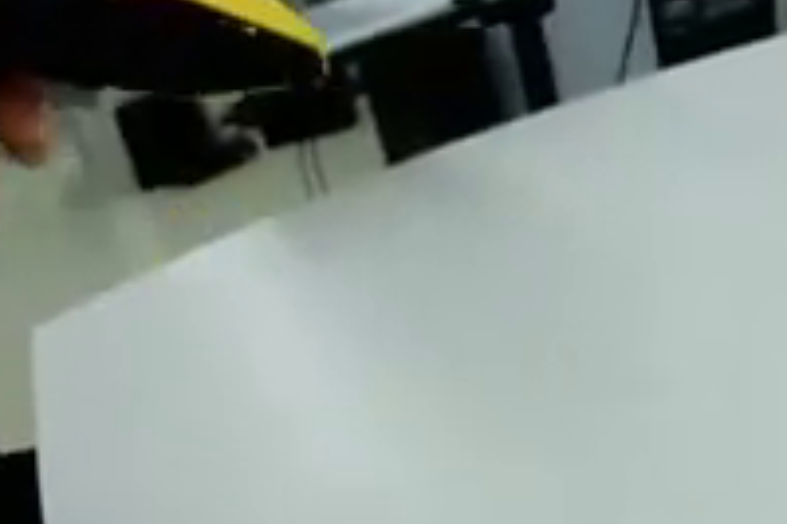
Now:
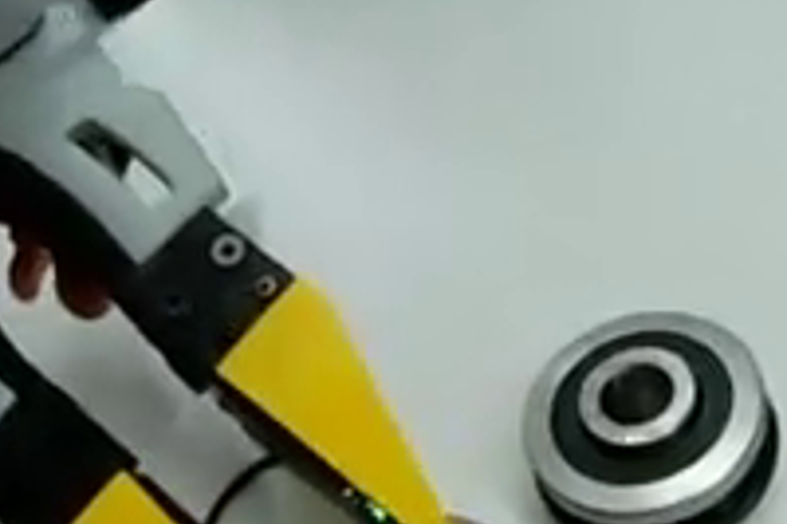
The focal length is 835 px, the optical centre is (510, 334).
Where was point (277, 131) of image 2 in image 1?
[340, 430]
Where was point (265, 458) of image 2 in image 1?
out of view
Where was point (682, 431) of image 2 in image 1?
out of view
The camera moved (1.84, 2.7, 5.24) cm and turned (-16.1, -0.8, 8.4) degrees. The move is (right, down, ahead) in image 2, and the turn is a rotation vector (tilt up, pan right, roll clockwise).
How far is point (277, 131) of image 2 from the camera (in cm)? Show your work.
In image 1: (340, 430)
Lens distortion: too large to triangulate
Estimated depth ≈ 28.9 cm
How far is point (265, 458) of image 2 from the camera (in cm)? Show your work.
In image 1: out of view, so can't triangulate
Estimated depth ≈ 18.3 cm
